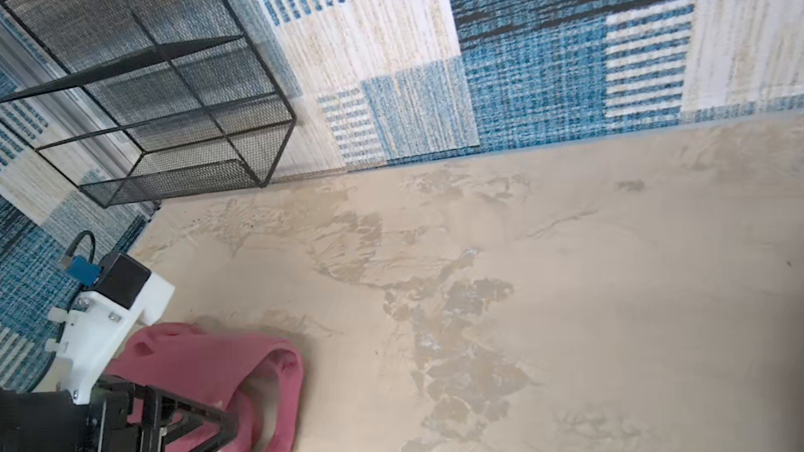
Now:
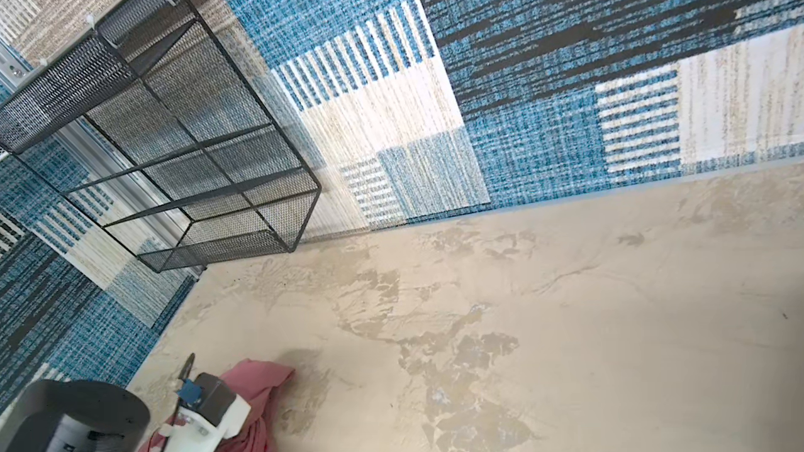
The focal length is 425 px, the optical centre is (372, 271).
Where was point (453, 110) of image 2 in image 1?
[451, 36]
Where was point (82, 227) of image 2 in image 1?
[10, 151]
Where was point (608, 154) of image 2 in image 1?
[609, 97]
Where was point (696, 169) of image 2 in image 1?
[695, 118]
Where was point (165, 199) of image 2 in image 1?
[110, 124]
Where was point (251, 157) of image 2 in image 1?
[214, 79]
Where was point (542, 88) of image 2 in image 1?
[550, 16]
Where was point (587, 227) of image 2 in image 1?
[585, 172]
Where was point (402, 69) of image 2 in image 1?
out of view
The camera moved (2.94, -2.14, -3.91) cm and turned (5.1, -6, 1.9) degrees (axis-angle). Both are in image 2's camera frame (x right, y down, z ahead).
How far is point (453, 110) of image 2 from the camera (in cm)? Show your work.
Match in image 1: (451, 36)
Lens distortion: small, but non-square pixels can throw off triangulation
Depth ≈ 50.8 cm
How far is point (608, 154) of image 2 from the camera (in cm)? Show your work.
Match in image 1: (609, 97)
Lens distortion: small, but non-square pixels can throw off triangulation
Depth ≈ 48.1 cm
